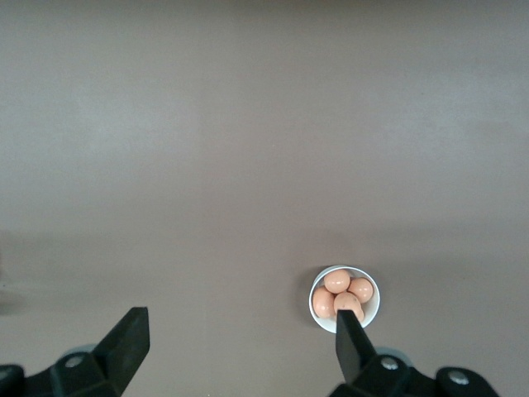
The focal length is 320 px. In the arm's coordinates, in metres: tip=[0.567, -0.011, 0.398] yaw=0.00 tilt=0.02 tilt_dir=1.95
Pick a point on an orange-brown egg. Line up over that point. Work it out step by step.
Orange-brown egg: at (322, 298)
Spot straight below the gripper: (260, 212)
Offset right in the image ≈ 0.104 m
Offset up in the image ≈ -0.141 m
Image right, in the arm's axes = (cos(yaw), sin(yaw)) = (cos(0.00), sin(0.00)) = (1.000, 0.000)
Image up, in the arm's axes = (-sin(yaw), cos(yaw)) = (0.000, 1.000)
Move = offset right * image right + offset up * image up = 0.104 * (1.000, 0.000) + (-0.141) * (0.000, 1.000) = (0.104, -0.141) m
Target = tip + move = (0.567, -0.011) + (0.104, -0.141) = (0.671, -0.152) m
Distance to move = sqrt(0.104^2 + (-0.141)^2) = 0.175 m
Lined up before the move (within 0.02 m)? 0.175 >= 0.02, so no
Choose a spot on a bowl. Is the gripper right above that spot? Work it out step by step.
Bowl: at (369, 308)
Spot straight below the gripper: (260, 212)
Offset right in the image ≈ 0.187 m
Offset up in the image ≈ -0.163 m
Image right, in the arm's axes = (cos(yaw), sin(yaw)) = (cos(0.00), sin(0.00)) = (1.000, 0.000)
Image up, in the arm's axes = (-sin(yaw), cos(yaw)) = (0.000, 1.000)
Move = offset right * image right + offset up * image up = 0.187 * (1.000, 0.000) + (-0.163) * (0.000, 1.000) = (0.187, -0.163) m
Target = tip + move = (0.567, -0.011) + (0.187, -0.163) = (0.754, -0.174) m
Distance to move = sqrt(0.187^2 + (-0.163)^2) = 0.248 m
Lined up (within 0.02 m)? 0.248 >= 0.02, so no
